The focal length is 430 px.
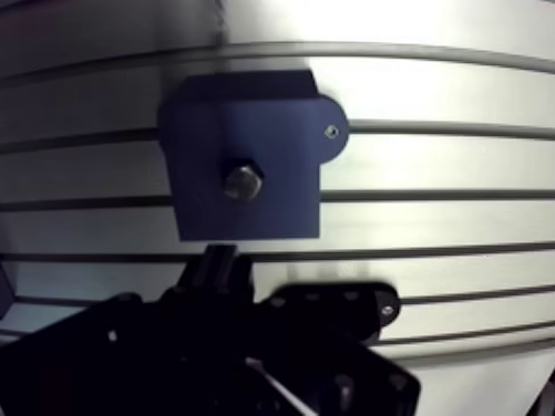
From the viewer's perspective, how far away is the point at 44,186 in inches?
11.25

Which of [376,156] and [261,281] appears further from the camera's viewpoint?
[261,281]

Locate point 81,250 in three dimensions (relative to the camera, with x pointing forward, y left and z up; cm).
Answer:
(31.5, 15.8, -3.3)

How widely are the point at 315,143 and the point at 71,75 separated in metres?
0.173

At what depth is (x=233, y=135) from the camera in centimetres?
19.3

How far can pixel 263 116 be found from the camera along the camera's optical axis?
0.616 ft

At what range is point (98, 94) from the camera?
0.828ft

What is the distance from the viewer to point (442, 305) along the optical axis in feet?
1.107

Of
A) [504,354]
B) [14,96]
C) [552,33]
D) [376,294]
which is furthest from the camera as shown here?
[504,354]

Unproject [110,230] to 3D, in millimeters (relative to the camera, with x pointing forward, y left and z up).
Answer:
(304, 127, -17)

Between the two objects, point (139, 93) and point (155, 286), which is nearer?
point (139, 93)

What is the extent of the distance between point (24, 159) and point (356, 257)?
0.262m

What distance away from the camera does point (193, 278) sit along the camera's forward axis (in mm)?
148

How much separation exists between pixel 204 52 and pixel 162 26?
31 mm

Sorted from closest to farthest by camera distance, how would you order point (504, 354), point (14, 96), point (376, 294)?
point (14, 96) → point (376, 294) → point (504, 354)

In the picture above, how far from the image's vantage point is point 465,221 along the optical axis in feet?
0.967

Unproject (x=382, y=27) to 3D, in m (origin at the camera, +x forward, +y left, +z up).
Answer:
(0.229, -0.061, 0.107)

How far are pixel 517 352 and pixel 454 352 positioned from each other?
0.072 m

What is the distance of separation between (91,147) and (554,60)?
32.3 cm

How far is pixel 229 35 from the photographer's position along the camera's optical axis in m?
0.235

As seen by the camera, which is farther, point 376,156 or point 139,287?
point 139,287

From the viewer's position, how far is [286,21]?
0.230 metres
